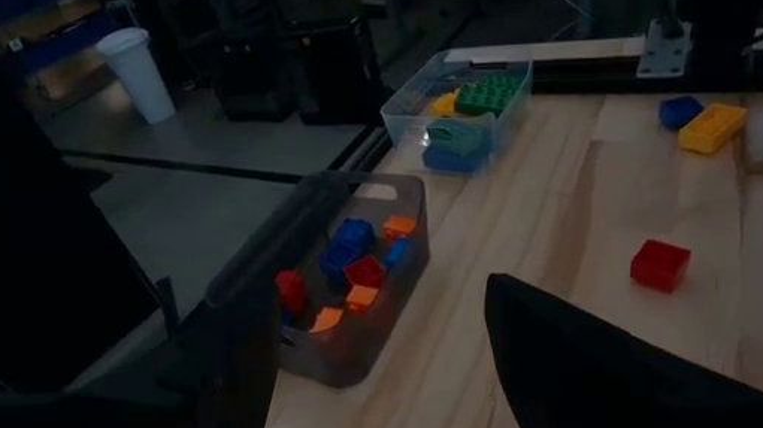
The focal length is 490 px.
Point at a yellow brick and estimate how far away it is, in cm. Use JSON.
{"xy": [712, 127], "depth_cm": 49.2}
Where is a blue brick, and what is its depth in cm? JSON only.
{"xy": [680, 109], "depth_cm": 52.8}
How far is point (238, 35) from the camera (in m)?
2.818
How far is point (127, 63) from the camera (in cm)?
322.6
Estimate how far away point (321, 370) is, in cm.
38.3
